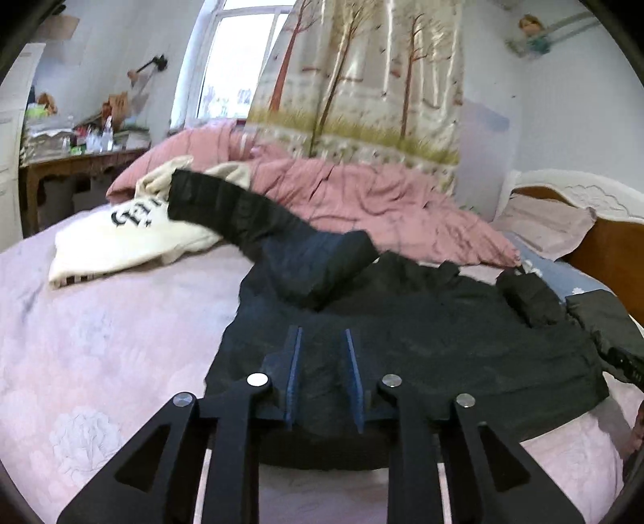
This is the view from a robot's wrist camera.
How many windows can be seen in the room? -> There is one window in view.
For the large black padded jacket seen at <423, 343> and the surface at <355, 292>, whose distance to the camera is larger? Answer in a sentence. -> I think the surface at <355, 292>.
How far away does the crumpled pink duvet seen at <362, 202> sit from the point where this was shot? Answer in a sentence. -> I'd estimate 0.733 m.
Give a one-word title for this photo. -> Bedroom
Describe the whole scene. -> A black jacket is spread out on a bed with a pale pink floral sheet, with the dark jaws of a gripper in front of it. Behind it are a crumpled pink cover and a cream garment with dark lettering. A patterned curtain hangs by a window at the back, and a cluttered wooden table stands to the left.
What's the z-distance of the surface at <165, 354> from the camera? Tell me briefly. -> Somewhere near 0.198 m.
